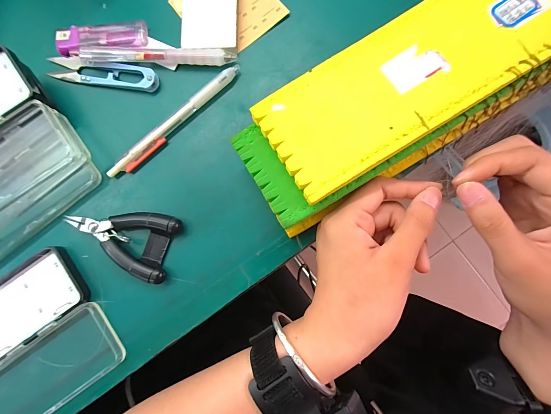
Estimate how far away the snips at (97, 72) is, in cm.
25.5
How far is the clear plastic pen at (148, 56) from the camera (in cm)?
24.9
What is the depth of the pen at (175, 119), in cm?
24.5
